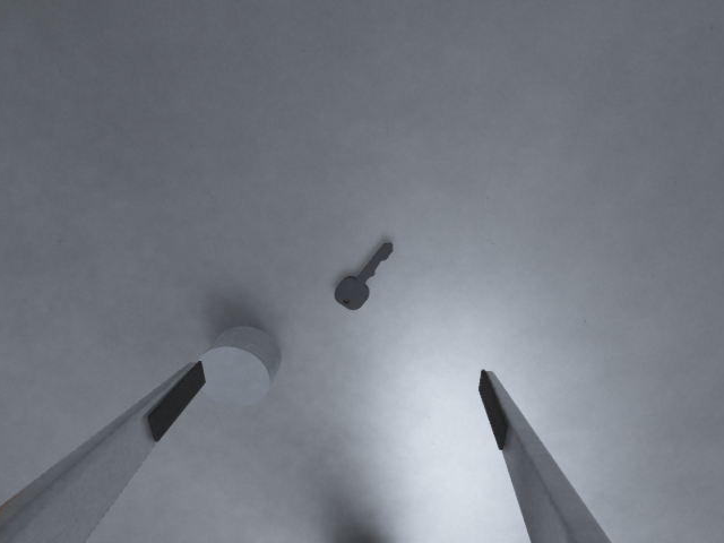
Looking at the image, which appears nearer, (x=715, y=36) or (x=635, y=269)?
(x=715, y=36)

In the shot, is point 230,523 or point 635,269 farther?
point 230,523

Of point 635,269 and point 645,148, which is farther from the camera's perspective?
point 635,269

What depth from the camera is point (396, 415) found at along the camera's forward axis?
0.255 meters

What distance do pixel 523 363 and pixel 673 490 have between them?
0.202 m

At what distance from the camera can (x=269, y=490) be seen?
0.295 meters

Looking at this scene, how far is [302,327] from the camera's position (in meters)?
0.233

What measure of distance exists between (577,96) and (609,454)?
27.3 centimetres

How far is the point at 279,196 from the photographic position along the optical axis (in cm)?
20.1

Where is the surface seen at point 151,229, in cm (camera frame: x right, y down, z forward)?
(-12.6, -2.6, 21.6)

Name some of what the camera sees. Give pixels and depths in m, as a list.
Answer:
- key [358,284]: 0.213 m

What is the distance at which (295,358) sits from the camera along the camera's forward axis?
0.796ft

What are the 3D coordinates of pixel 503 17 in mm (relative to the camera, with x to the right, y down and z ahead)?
(71, -125, 158)

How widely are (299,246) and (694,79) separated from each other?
0.771 feet

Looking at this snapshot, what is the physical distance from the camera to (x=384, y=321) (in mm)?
226

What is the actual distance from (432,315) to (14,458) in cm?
35.8

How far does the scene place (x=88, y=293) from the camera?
23.7 centimetres

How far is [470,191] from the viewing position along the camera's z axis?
0.189m
